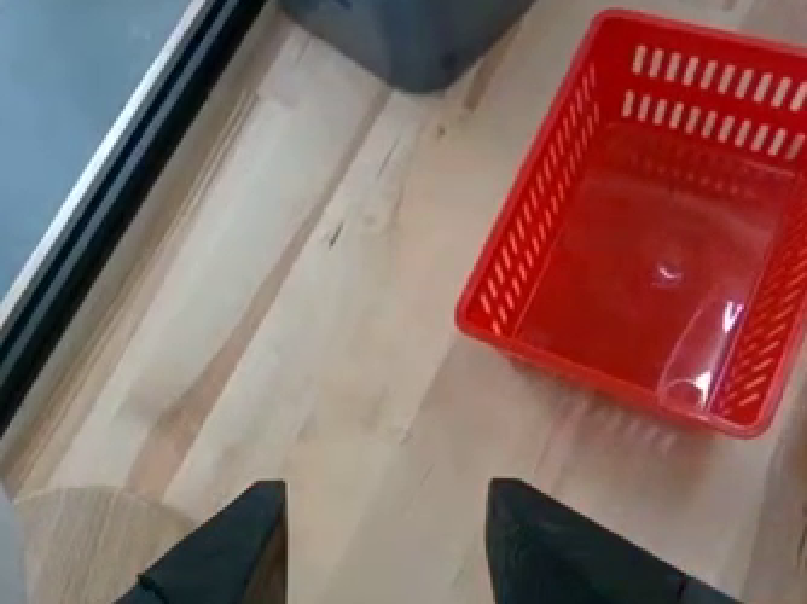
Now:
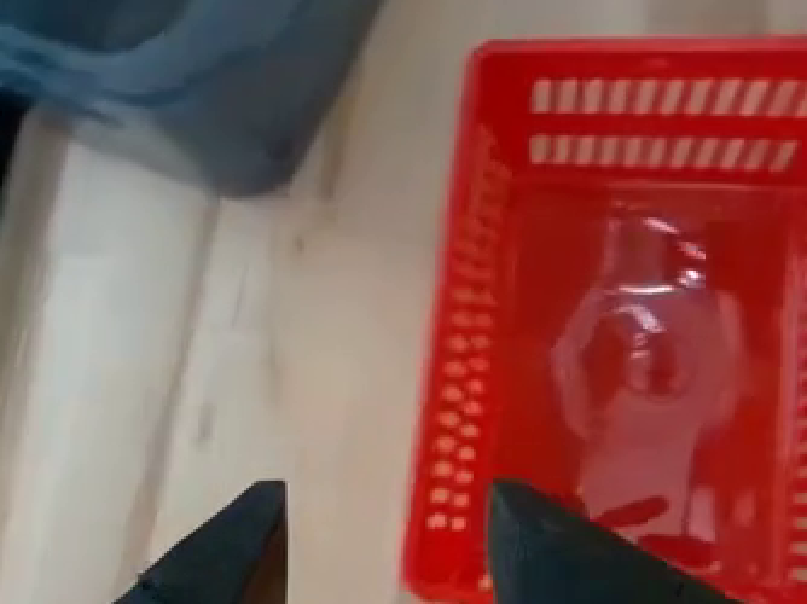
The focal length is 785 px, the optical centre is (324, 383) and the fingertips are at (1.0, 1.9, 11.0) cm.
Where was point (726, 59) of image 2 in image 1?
[767, 56]
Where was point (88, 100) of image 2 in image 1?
out of view
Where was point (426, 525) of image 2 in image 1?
[478, 298]
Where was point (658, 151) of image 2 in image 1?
[710, 123]
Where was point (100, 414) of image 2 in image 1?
[263, 208]
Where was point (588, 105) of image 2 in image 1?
[668, 73]
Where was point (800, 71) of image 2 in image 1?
out of view
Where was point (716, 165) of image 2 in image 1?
[748, 144]
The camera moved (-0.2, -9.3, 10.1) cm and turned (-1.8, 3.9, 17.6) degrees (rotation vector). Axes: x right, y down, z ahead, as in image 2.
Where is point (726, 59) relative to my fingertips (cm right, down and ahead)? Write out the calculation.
Same point in image 1: (767, 56)
Lens distortion: small
Corrected for the turn = (767, 56) rotated by (1.8, -3.9, -17.6) degrees = (587, -72)
Parallax in x = 587 − 726 = -139 px
Pixels from centre = 587 − 324 = 263 px
Depth = (focal length × move right − pixels from centre × move ahead) ÷ parallax = (785 × (-0.2) − 263 × 10.1) ÷ (-139) = (-157 − 2656.3) ÷ (-139) = -2813.3 ÷ (-139) = 20.2 cm
Right of the camera ≈ 10.4 cm
Down from the camera ≈ -8.5 cm
Offset = (right, down, depth) − fingertips = (10.4, -8.5, 20.2) − (1.0, 1.9, 11.0) = (9.4, -10.4, 9.2) cm
Between the fingers? no
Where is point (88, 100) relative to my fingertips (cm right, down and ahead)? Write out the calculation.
Same point in image 1: out of view, so can't triangulate
Depth by eye ≈ 23.0 cm
Right of the camera = (x − centre x) × depth ÷ focal length = (88 − 324) × 23.0 ÷ 785 = -6.9 cm
Down from the camera = (y − centre y) × depth ÷ focal length = (100 − 383) × 23.0 ÷ 785 = -8.3 cm
Offset = (right, down, depth) − fingertips = (-6.9, -8.3, 23.0) − (1.0, 1.9, 11.0) = (-7.9, -10.2, 12.0) cm
Between the fingers? no
